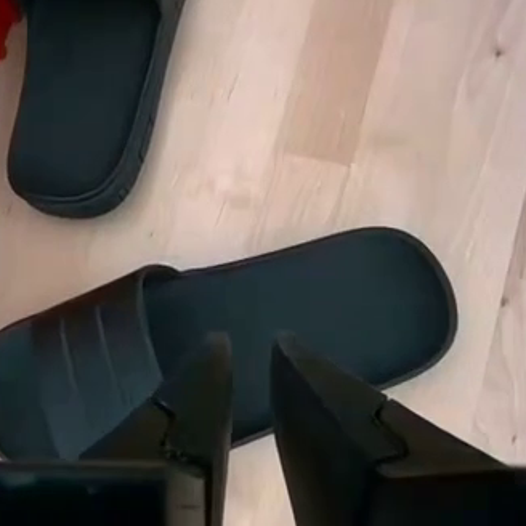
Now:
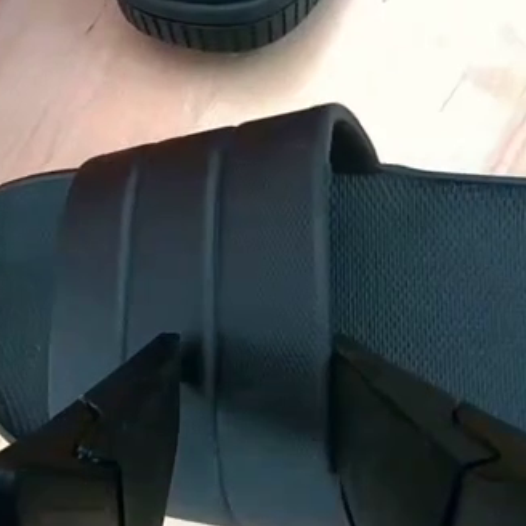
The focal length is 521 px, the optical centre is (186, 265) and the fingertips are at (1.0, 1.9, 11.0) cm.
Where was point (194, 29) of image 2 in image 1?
[74, 214]
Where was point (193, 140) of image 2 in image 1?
[84, 297]
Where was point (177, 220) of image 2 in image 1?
[88, 343]
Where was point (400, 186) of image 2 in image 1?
[188, 287]
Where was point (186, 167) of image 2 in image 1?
[85, 314]
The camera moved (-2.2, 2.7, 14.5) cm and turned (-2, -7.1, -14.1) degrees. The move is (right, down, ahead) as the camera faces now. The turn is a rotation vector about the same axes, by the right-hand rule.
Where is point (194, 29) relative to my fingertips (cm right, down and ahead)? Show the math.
Same point in image 1: (74, 214)
Lens distortion: small
Without the rotation = (74, 214) rotated by (2, 7.1, 14.1) degrees = (157, 179)
Shift in y = 179 - 29 = 150 px
Pixels from centre = 179 - 265 = -86 px
Depth = (focal length * move down - pixels from centre * move ahead) / shift = (521 * 2.7 - (-86) * 14.5) / 150 = (1406.7 - (-1247)) / 150 = 2653.7 / 150 = 17.7 cm
Right of the camera = (x - centre x) * depth / focal length = (194 - 186) * 17.7 / 521 = 0.3 cm
Down from the camera = (y - centre y) * depth / focal length = (29 - 265) * 17.7 / 521 = -8.0 cm
From the fingertips = (right, down, depth) - fingertips = (0.3, -8.0, 17.7) - (1.0, 1.9, 11.0) = (-0.7, -9.9, 6.7) cm
Is that point where the fingertips would close? no
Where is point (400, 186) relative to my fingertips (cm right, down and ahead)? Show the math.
Same point in image 1: (188, 287)
Lens distortion: small
Without the rotation = (188, 287) rotated by (2, 7.1, 14.1) degrees = (249, 277)
Shift in x = 249 - 400 = -151 px
Pixels from centre = 249 - 186 = 63 px
Depth = (focal length * move right - pixels from centre * move ahead) / shift = (521 * (-2.2) - 63 * 14.5) / (-151) = (-1146.2 - 913.5) / (-151) = -2059.7 / (-151) = 13.6 cm
Right of the camera = (x - centre x) * depth / focal length = (400 - 186) * 13.6 / 521 = 5.6 cm
Down from the camera = (y - centre y) * depth / focal length = (186 - 265) * 13.6 / 521 = -2.1 cm
From the fingertips = (right, down, depth) - fingertips = (5.6, -2.1, 13.6) - (1.0, 1.9, 11.0) = (4.6, -4.0, 2.6) cm
Is that point where the fingertips would close? no
